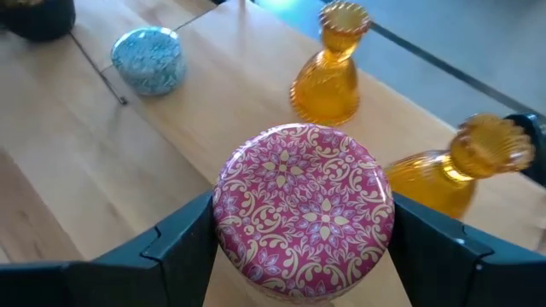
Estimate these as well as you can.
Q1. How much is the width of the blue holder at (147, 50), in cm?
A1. 5.6 centimetres.

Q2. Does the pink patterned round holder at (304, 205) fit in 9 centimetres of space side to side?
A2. Yes.

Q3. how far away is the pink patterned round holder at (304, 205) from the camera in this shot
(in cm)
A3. 8.6 centimetres.

